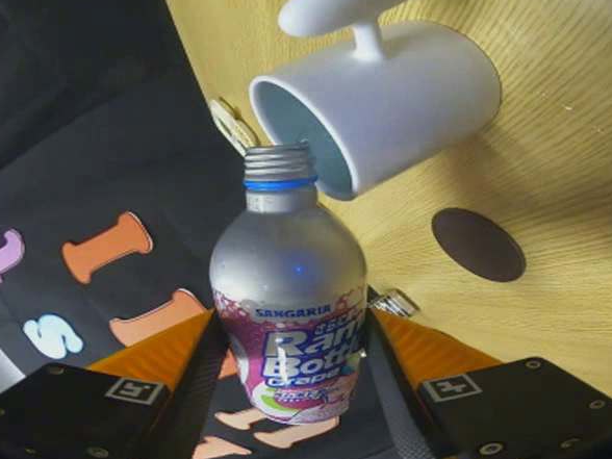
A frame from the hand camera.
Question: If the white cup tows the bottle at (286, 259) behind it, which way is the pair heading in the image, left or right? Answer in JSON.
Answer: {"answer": "right"}

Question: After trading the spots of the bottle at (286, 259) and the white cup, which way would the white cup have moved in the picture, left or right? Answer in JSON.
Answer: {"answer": "left"}

